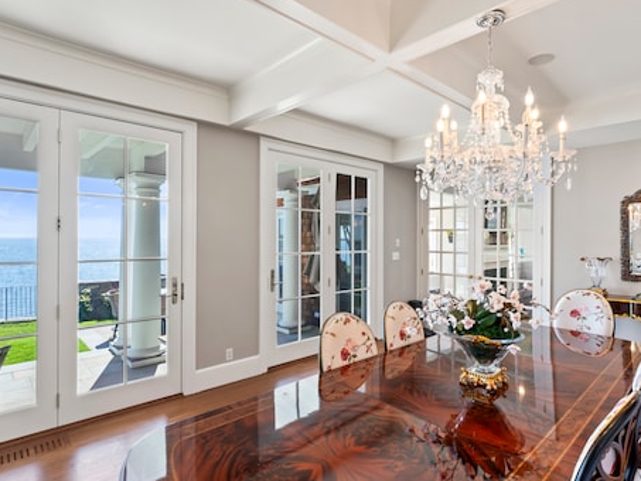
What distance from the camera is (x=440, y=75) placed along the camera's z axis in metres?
2.34

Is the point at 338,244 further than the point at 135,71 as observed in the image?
Yes

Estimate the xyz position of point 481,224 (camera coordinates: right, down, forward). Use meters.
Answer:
(2.04, -0.21, 4.64)

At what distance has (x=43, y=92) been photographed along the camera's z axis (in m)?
2.67

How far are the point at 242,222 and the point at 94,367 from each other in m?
1.54

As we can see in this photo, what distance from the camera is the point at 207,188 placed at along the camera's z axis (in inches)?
134

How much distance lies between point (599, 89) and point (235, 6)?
112 inches

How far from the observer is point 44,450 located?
2560mm

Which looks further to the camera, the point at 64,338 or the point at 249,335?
the point at 249,335

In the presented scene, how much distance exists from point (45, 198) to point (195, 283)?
118 centimetres

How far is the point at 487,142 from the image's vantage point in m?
2.22

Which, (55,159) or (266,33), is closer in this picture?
(266,33)

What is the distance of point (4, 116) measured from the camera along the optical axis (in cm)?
261

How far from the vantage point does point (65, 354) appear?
2.82m

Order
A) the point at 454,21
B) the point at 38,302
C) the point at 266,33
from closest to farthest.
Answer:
the point at 454,21 < the point at 266,33 < the point at 38,302

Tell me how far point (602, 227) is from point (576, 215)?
0.26 m

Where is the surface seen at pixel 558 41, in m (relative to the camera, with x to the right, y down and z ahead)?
(1.49, -1.24, 2.22)

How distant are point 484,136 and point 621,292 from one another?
2.63 m

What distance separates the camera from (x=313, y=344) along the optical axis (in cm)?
420

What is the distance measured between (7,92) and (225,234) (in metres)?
1.69

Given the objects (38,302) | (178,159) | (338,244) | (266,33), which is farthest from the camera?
(338,244)

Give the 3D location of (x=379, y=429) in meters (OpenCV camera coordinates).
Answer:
(0.20, 0.62, 1.28)

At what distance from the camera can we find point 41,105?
2697 mm
